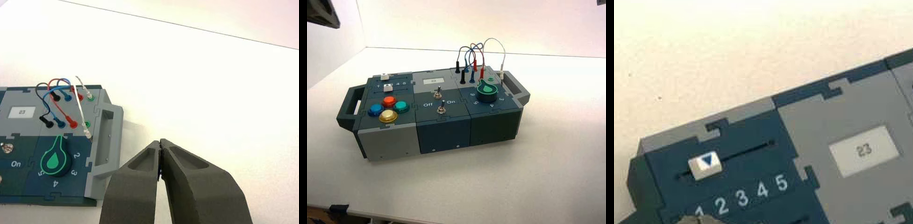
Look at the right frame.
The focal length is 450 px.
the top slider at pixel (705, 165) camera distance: 28.3 cm
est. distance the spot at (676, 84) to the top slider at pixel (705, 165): 14.2 cm
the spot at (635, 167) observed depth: 28.4 cm
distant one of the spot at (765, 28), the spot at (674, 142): the spot at (765, 28)
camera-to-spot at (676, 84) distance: 40.6 cm
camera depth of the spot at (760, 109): 32.5 cm
